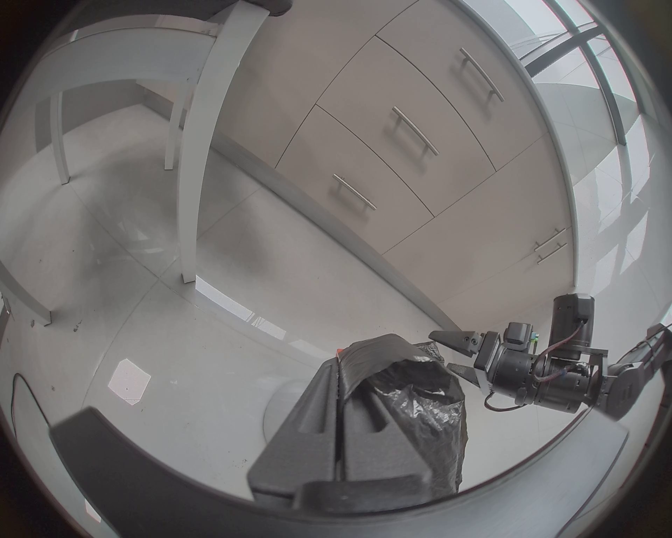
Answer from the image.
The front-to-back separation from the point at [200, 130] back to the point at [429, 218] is 383 mm.
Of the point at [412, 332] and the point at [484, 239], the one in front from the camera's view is the point at [484, 239].
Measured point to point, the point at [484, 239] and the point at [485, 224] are 54 mm apart.
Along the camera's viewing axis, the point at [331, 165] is 457 mm out.
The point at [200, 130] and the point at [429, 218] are 556 mm apart.
